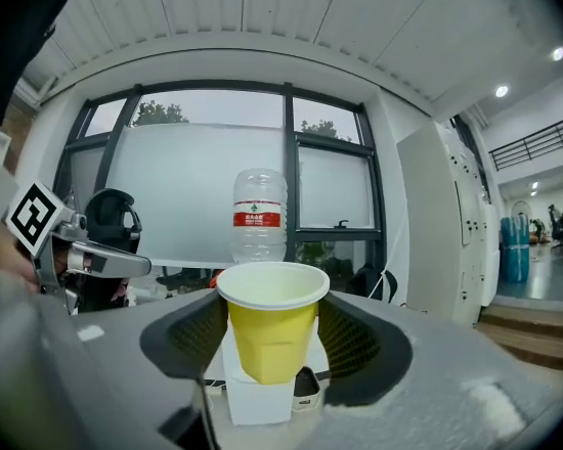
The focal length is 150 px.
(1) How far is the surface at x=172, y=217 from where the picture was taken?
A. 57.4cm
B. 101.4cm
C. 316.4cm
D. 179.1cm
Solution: B. 101.4cm
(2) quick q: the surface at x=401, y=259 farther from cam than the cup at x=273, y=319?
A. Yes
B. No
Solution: A. Yes
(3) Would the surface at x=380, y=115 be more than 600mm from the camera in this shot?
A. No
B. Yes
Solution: B. Yes
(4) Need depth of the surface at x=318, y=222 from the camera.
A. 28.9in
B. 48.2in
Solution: B. 48.2in
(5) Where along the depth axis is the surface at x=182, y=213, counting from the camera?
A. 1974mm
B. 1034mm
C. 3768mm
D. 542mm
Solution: B. 1034mm
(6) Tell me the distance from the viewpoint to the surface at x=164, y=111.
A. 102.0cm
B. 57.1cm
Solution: A. 102.0cm
